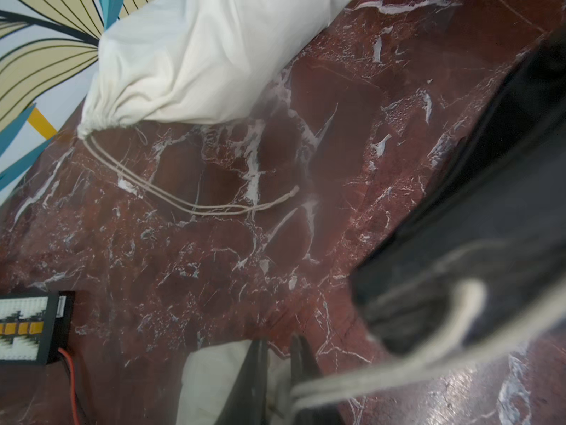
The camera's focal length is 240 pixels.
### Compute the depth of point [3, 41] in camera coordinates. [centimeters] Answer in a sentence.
The depth is 26.7 centimeters.

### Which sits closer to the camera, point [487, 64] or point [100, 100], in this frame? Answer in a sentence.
That would be point [100, 100].

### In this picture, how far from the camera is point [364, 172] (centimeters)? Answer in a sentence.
The camera is 24.4 centimeters from point [364, 172].

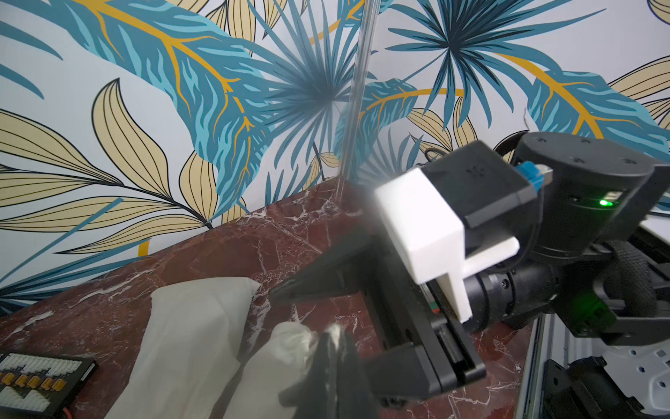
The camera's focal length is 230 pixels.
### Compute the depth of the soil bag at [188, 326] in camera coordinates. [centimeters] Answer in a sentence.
The depth is 36.0 centimeters.

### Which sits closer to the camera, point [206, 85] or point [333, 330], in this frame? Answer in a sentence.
That would be point [333, 330].

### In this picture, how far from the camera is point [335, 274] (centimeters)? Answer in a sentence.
The camera is 17.5 centimeters from point [335, 274].

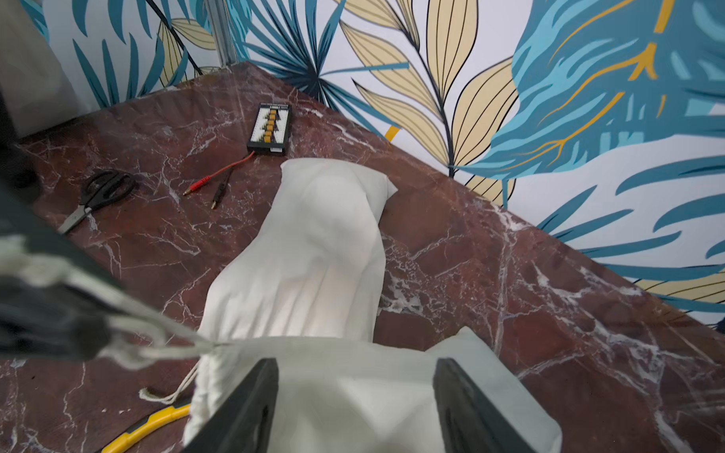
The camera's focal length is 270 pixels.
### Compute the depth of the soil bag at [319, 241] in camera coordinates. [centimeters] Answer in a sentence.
The depth is 29.5 centimeters.

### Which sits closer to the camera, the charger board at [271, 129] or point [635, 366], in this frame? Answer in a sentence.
That would be point [635, 366].

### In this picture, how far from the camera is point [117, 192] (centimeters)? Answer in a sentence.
The camera is 39.7 centimeters from point [117, 192].

